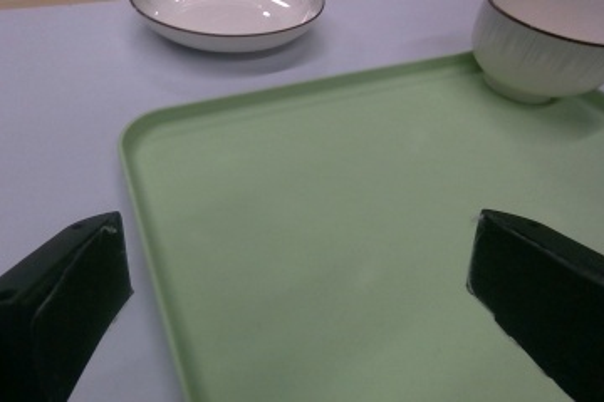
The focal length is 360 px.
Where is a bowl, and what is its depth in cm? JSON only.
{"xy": [220, 20], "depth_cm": 35.4}
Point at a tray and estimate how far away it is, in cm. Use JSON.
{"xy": [312, 186], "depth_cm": 22.1}
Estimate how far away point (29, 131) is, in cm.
23.8
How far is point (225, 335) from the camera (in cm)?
15.9
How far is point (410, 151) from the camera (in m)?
0.250
